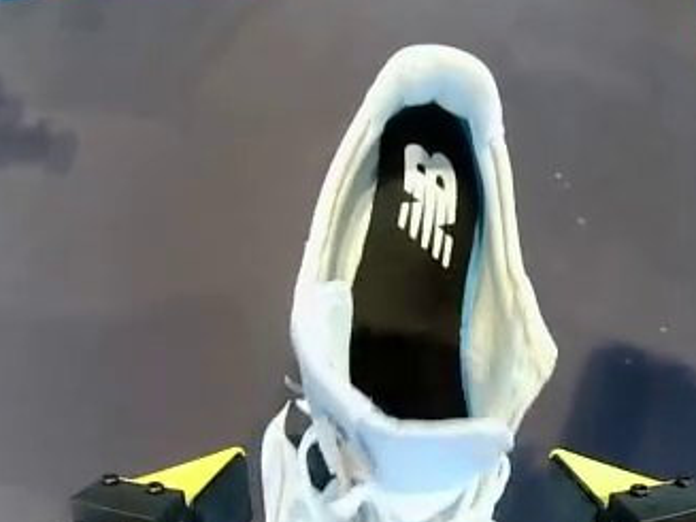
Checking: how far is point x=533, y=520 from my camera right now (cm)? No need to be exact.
20 centimeters.
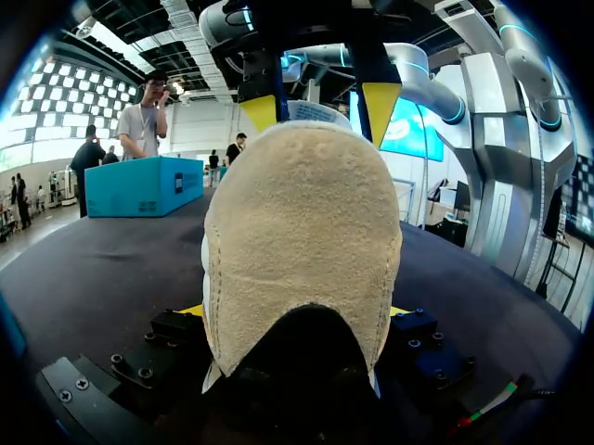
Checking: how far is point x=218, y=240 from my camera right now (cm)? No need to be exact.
6 centimeters.
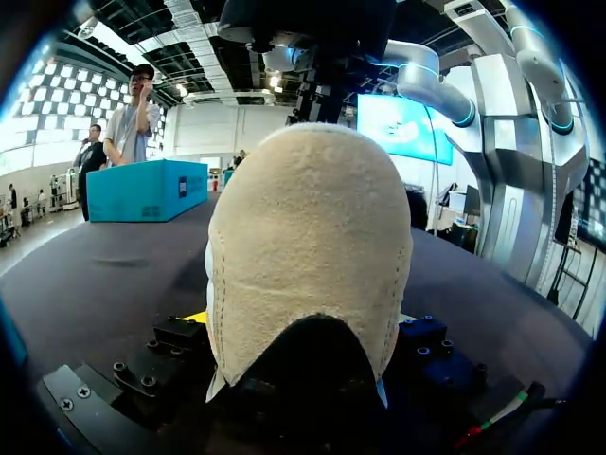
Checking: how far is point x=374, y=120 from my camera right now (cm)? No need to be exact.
169 centimeters.
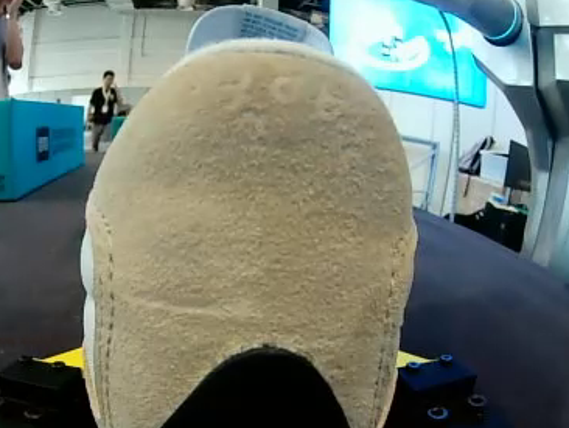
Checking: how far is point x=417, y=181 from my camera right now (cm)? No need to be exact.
336 centimeters.
